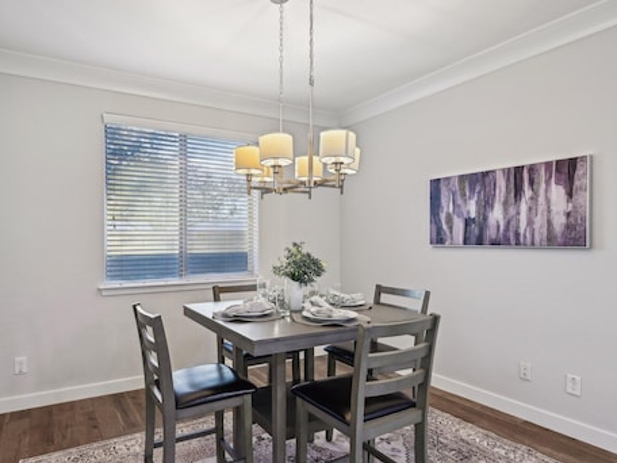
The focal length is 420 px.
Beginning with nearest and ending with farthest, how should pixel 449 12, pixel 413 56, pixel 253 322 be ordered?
pixel 253 322 < pixel 449 12 < pixel 413 56

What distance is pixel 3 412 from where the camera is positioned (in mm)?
2835

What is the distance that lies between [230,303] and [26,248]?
170cm

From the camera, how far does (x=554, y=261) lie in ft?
9.74

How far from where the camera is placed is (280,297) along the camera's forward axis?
2439mm

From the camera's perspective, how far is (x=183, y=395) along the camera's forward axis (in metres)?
1.79

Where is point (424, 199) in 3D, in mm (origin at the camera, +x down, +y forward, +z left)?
(-276, 3832, -1006)

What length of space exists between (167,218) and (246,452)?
7.68 ft

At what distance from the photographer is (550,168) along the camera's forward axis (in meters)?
2.97

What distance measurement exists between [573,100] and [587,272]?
3.63 ft

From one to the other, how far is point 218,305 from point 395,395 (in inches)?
47.5

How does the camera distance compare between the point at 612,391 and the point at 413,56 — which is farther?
the point at 413,56

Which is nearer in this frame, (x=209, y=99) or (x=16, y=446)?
(x=16, y=446)

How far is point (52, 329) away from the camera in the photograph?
3.07m

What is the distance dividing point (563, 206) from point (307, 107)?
8.39 feet

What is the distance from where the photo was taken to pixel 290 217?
436 cm

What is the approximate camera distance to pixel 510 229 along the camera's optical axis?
10.5 ft

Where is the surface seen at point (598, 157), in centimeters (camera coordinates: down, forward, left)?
(-45, 278, -177)

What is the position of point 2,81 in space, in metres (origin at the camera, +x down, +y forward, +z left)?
(-1.10, 2.90, 2.25)

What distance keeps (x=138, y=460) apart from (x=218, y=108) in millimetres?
2975

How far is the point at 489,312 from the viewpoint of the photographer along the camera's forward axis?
3347mm

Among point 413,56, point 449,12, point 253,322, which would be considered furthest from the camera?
point 413,56

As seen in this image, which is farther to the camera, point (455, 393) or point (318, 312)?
point (455, 393)
